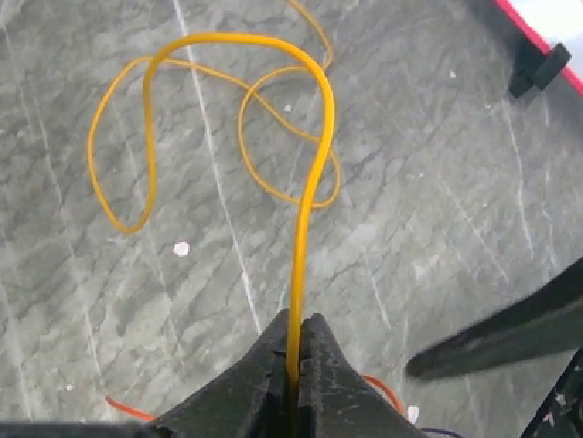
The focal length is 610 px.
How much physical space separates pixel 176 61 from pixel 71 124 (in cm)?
6.1

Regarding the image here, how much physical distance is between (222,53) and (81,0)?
6.9cm

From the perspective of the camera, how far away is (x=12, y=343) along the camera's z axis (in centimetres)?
24.1

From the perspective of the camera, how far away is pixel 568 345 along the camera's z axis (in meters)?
0.16

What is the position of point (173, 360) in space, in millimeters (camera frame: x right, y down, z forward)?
(-52, 63, 272)

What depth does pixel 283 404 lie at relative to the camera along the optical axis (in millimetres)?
94

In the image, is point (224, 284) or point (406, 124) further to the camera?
point (406, 124)

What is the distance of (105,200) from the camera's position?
10.62 inches

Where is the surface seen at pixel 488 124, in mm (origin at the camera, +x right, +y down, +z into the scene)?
(134, -64, 411)

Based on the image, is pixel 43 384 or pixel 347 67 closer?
pixel 43 384

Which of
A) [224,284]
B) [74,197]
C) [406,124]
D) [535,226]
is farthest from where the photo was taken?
[535,226]

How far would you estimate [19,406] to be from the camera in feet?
0.78

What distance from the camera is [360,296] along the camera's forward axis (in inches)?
13.02

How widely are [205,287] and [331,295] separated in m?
0.07

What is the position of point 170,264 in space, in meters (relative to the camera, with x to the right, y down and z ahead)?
(-0.054, 0.021, 0.280)

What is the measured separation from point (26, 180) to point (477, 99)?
0.942 ft

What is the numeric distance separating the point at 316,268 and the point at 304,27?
0.439ft

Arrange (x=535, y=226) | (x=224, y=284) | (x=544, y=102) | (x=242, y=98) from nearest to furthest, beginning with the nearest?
(x=224, y=284), (x=242, y=98), (x=535, y=226), (x=544, y=102)

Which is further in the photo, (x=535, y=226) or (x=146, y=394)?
(x=535, y=226)

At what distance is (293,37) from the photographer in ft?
1.11

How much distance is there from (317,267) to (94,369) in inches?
4.78

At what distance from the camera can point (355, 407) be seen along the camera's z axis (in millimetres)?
85

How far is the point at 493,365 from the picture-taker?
0.16 m
